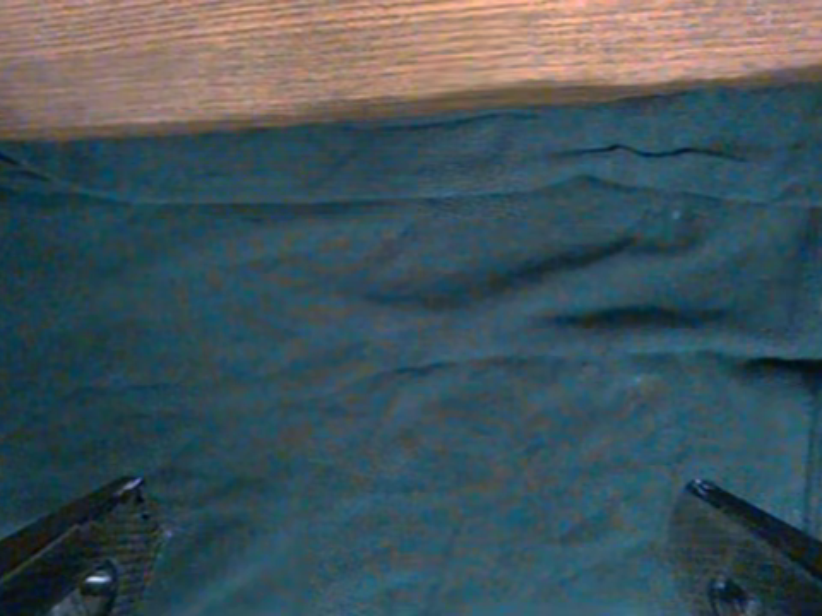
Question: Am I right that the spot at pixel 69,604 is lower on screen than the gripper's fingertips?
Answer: yes

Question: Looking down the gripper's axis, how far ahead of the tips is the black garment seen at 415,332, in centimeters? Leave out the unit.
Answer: 10.8

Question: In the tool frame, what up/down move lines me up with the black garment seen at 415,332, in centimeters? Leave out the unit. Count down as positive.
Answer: 2.2

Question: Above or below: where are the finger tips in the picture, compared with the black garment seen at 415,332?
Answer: below

